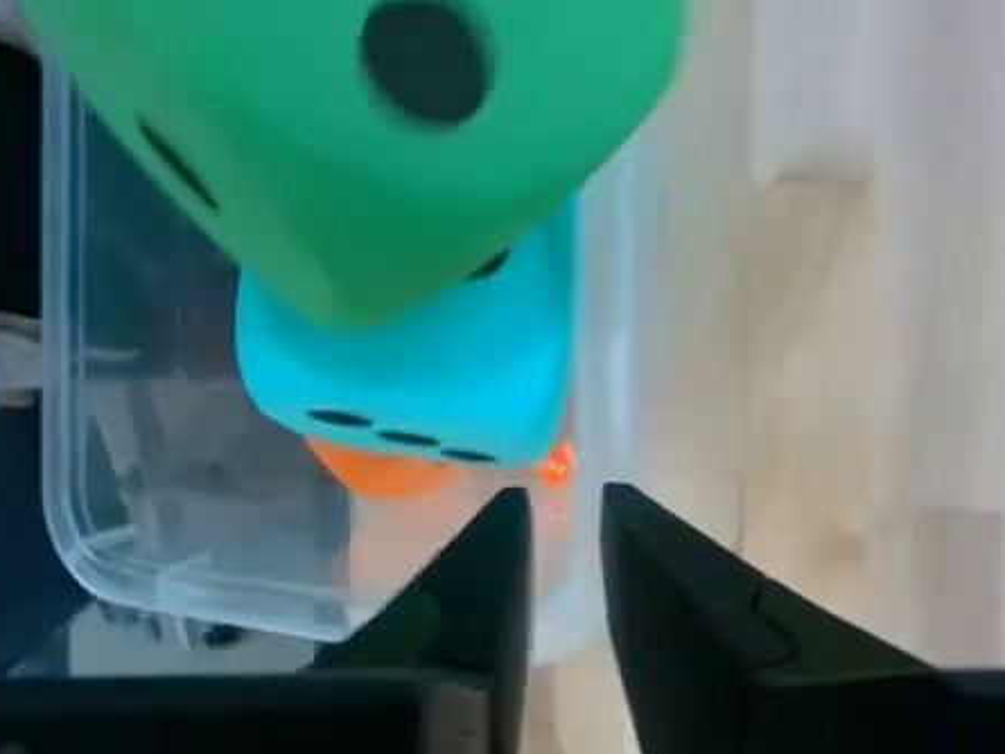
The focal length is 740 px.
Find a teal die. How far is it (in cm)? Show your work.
Position in the image: (412, 360)
Endpoints: (236, 331), (572, 331)
Apparent size = 572 − 236 = 336 px
Real size ≈ 8.0 cm
Distance from the camera = focal length × real size ÷ apparent size = 740 × 8.0 ÷ 336 = 17.6 cm
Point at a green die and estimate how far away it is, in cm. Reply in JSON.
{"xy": [355, 136], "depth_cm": 9.0}
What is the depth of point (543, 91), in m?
0.096
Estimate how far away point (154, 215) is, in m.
0.257
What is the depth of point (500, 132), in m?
0.095
